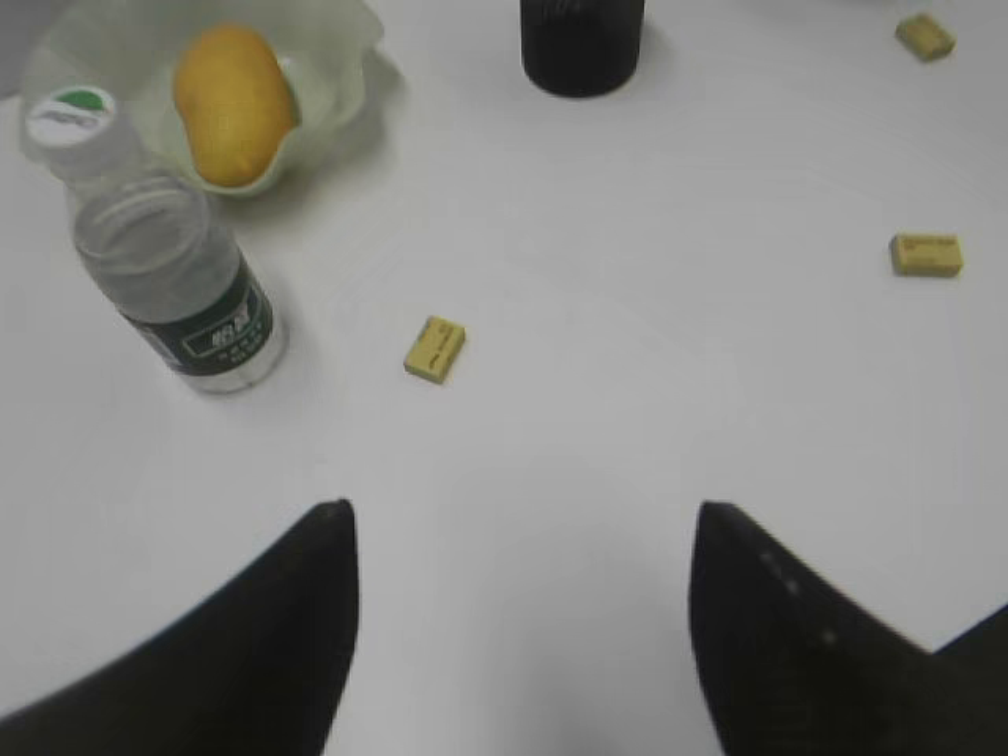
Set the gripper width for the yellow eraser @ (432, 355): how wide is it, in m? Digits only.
0.022
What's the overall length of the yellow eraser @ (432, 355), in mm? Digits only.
34
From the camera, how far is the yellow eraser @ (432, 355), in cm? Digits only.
40.0
